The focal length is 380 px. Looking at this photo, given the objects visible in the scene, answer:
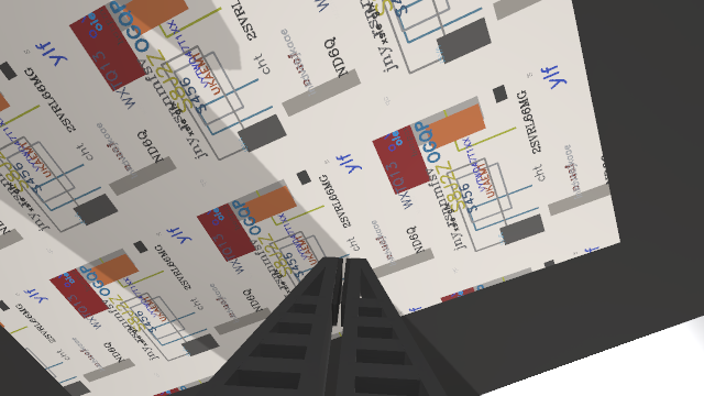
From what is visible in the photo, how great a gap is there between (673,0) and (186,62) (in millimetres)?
177

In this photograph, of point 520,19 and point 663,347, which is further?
point 663,347

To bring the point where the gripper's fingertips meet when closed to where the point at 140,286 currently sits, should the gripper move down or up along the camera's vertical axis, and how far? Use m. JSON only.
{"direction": "down", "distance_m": 0.021}

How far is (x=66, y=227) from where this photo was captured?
0.17 meters

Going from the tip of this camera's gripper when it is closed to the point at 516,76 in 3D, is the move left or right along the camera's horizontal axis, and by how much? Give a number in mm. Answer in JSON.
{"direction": "right", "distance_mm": 65}

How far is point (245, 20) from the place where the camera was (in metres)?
0.14

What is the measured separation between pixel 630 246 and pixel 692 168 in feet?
0.13

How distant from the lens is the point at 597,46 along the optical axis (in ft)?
0.46

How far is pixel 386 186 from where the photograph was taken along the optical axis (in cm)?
16.2

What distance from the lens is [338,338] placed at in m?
0.20

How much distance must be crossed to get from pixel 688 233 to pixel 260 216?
0.625 ft

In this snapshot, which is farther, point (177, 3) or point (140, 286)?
point (140, 286)

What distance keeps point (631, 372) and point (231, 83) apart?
24.6 cm

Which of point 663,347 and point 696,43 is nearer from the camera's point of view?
point 696,43

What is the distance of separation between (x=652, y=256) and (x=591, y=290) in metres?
0.03

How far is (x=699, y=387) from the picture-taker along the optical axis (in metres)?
0.21

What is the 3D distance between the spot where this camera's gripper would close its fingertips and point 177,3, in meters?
0.11

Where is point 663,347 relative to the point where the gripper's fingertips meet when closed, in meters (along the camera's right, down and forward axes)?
(0.163, 0.055, 0.076)

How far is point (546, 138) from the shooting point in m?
0.15

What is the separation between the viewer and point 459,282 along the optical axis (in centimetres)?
18.0

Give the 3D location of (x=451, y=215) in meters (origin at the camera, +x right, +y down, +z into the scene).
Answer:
(0.044, 0.008, 0.167)

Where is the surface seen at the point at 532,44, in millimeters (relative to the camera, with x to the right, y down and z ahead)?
(67, -56, 139)

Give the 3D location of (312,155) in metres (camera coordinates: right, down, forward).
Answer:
(-0.016, -0.018, 0.157)

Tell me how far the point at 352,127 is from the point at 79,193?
0.404ft

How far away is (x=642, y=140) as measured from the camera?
0.15 metres
